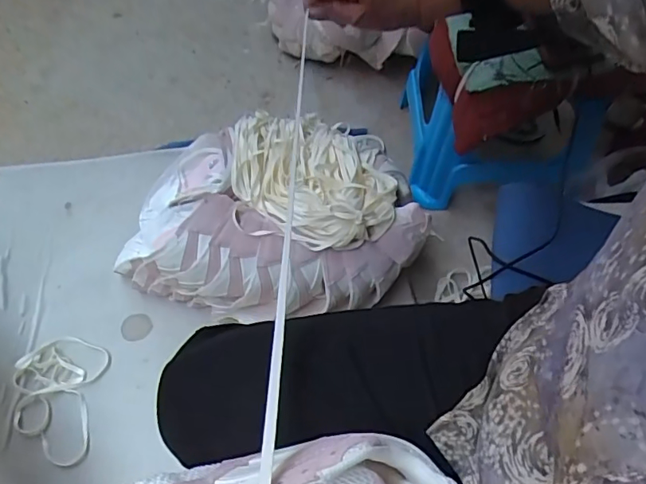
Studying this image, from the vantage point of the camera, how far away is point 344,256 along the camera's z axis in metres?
0.719

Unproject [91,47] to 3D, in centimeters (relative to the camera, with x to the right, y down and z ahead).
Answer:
(-55.3, -46.4, 121.2)

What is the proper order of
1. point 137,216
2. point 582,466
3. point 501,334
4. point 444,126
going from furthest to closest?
point 137,216
point 444,126
point 501,334
point 582,466

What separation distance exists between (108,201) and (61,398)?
0.362 meters

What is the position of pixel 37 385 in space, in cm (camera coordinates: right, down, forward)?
(-43.8, 22.1, 78.1)

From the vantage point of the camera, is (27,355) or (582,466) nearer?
(582,466)

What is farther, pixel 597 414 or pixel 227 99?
pixel 227 99

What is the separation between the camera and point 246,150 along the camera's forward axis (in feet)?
2.657

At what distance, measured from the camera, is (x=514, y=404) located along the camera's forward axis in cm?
31.8

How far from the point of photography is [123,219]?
3.091 ft

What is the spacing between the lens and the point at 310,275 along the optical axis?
0.725 metres

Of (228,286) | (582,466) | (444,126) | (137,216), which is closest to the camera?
(582,466)

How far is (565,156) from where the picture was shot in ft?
2.910

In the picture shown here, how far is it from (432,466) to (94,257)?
0.765 metres

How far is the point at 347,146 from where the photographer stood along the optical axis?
0.787 m

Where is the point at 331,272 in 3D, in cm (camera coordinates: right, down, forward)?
(1.2, 4.3, 72.1)

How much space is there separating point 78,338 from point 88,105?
0.567 meters

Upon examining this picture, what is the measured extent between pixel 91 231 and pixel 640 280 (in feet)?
2.980

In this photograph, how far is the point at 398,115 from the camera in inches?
46.85

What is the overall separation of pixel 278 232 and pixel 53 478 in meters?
0.473

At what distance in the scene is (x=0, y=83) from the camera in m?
1.166

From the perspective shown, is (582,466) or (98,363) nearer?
(582,466)

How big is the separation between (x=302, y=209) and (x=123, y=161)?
45.9 cm
